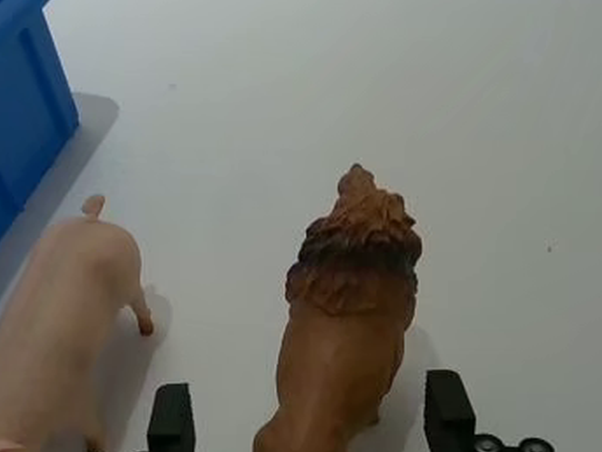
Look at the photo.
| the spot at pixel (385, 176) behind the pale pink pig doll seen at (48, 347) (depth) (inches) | 4 |
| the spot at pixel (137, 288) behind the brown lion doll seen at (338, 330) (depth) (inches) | 2 |
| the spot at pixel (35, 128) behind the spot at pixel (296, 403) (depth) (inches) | 5 |
